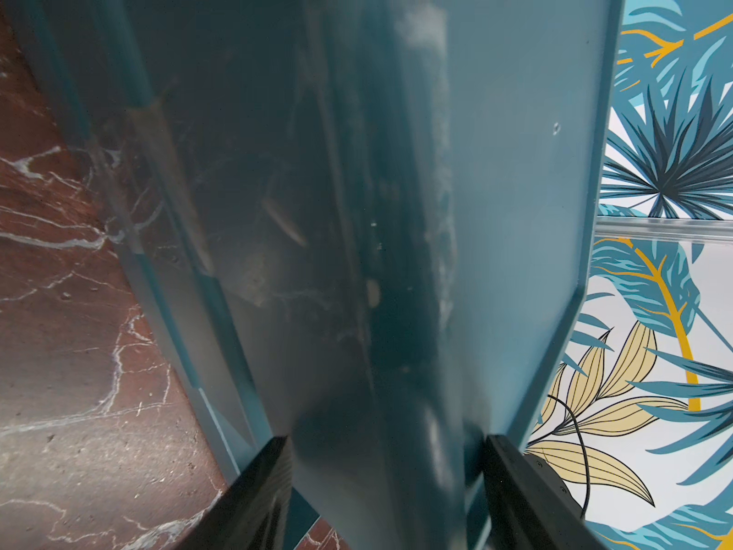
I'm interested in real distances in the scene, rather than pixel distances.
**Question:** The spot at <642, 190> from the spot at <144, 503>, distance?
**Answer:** 33.5 inches

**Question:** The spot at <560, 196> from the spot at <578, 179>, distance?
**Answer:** 1.0 inches

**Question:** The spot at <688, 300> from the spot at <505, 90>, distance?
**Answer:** 31.6 inches

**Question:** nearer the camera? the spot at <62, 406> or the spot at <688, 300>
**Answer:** the spot at <62, 406>

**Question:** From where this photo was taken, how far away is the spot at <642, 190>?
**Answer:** 22.6 inches

